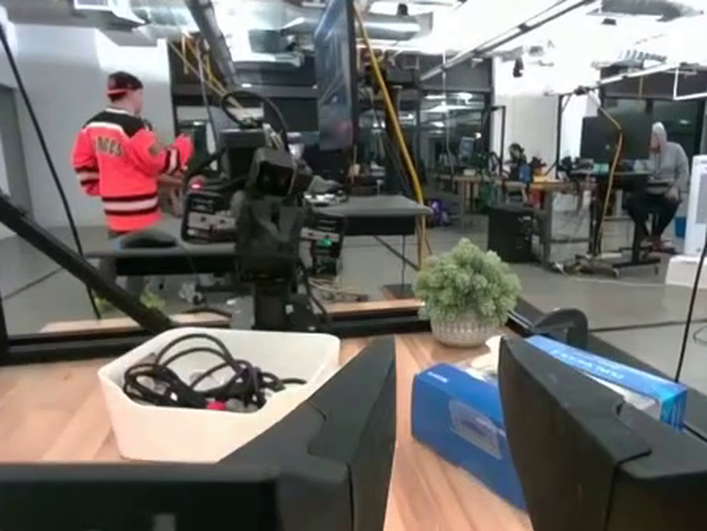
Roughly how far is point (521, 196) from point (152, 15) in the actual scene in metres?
3.96 m.
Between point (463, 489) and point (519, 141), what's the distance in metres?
5.03 m.
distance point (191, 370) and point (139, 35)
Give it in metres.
5.78 m.
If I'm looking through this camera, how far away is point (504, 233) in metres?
4.69 m.
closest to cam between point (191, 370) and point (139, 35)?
Point (191, 370).
